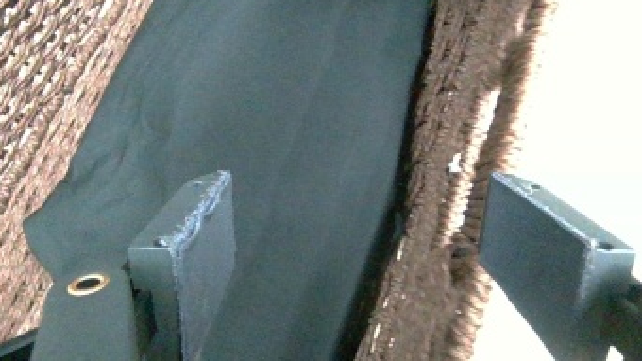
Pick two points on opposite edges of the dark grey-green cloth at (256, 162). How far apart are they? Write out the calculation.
True size ≈ 18.5 cm
Endpoints: (85, 133), (397, 187)
Size in the image = √((397 - 85)² + (187 - 133)²) = 317 px
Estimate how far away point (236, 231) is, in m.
0.20
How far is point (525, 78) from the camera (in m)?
0.14
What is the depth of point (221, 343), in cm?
19.5
